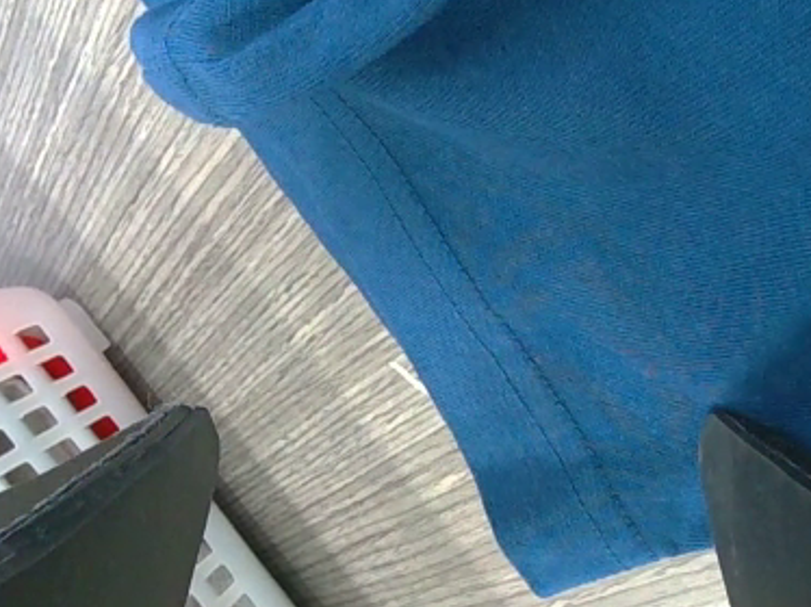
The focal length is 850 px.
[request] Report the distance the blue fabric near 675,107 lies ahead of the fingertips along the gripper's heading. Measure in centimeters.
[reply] 2.0 cm
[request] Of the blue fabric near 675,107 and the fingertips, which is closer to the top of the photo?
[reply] The blue fabric near 675,107
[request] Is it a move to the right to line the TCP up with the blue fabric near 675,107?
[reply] Yes
